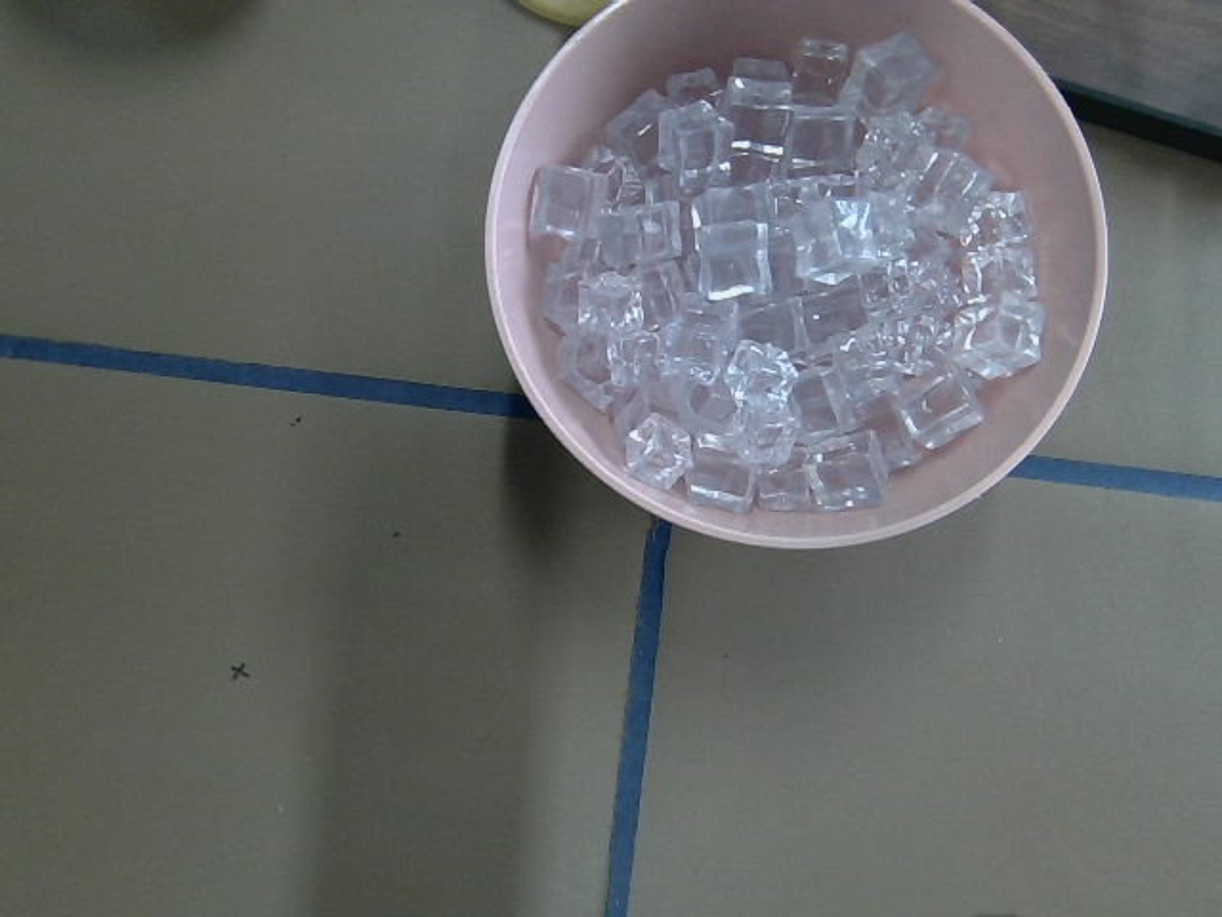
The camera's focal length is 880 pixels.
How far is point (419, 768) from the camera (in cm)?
36.2
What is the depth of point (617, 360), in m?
0.319
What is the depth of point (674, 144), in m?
0.326
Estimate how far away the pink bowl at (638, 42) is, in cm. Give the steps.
True size ≈ 20.4 cm
Edge pixels: (487, 274), (1104, 274)
Apparent size = 1104 - 487 = 617 px
Distance = focal length * true size / apparent size = 880 * 20.4 / 617 = 29.1 cm
